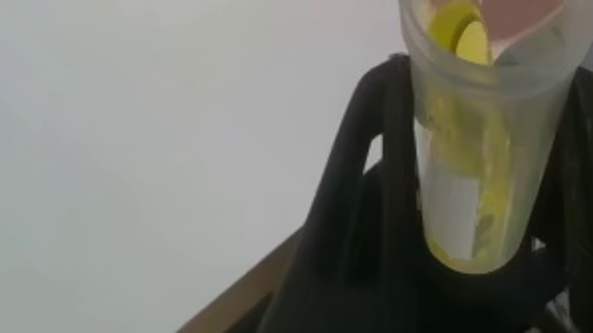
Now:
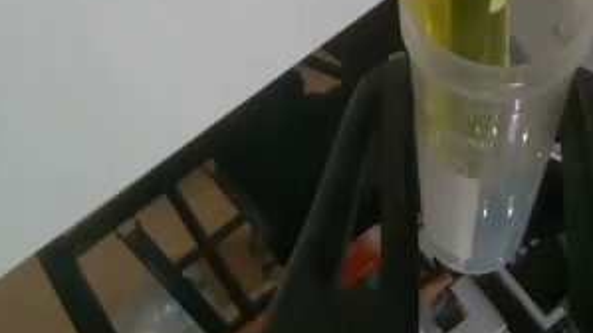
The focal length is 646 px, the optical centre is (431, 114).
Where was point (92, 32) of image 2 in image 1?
[176, 135]
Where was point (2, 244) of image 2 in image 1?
out of view
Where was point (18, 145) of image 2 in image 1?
[115, 251]
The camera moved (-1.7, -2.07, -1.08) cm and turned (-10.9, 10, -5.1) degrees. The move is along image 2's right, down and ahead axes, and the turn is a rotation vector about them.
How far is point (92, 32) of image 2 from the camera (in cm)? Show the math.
Same point in image 1: (176, 135)
Lens distortion: small
With the camera's turn undone = (176, 135) rotated by (10.9, -10, 5.1) degrees = (34, -24)
Shift in x = 34 - 92 = -58 px
Pixels from centre = 34 - 431 = -397 px
Depth = (focal length · move right - pixels from centre · move ahead) / shift = (646 · (-1.7) - (-397) · (-1.08)) / (-58) = (-1098.2 - 428.76) / (-58) = -1526.96 / (-58) = 26.3 cm
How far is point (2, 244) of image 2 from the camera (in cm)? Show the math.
Same point in image 1: out of view, so can't triangulate
Depth ≈ 34.0 cm
